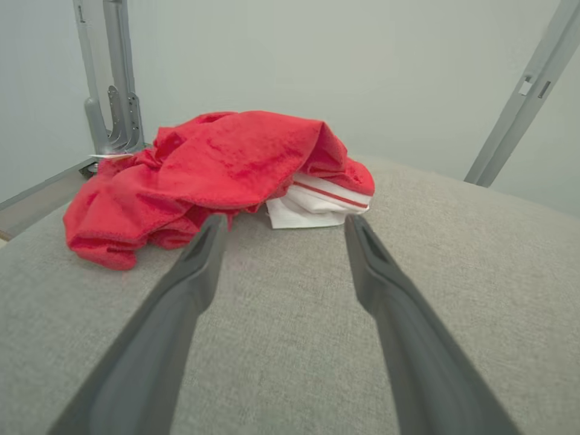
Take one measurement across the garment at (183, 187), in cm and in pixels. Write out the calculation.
True size ≈ 22.5 cm
Edges: (64, 213), (346, 154)
Size in the image = sqrt((346 - 64)^2 + (213 - 154)^2) = 288 px
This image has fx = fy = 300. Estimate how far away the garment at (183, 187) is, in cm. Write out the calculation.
Depth = focal length * true size / size in the image = 300 * 22.5 / 288 = 23.4 cm
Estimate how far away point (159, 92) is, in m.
0.737
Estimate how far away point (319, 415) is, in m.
0.163
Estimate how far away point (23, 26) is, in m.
0.484
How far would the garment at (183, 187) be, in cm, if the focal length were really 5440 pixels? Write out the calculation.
Depth = focal length * true size / size in the image = 5440 * 22.5 / 288 = 425.0 cm
